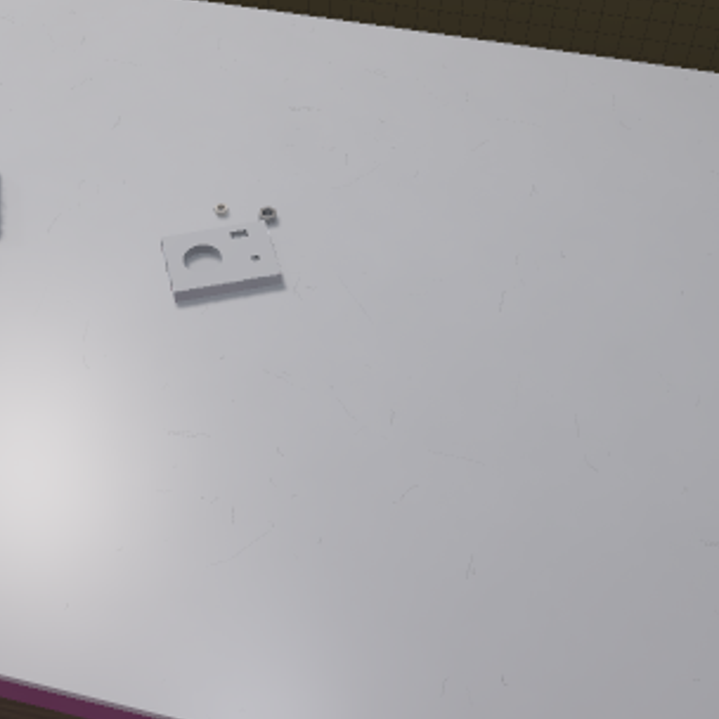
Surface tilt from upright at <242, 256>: 89°
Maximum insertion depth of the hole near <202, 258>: 0.01 m
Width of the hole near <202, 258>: 0.03 m
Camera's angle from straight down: 39°
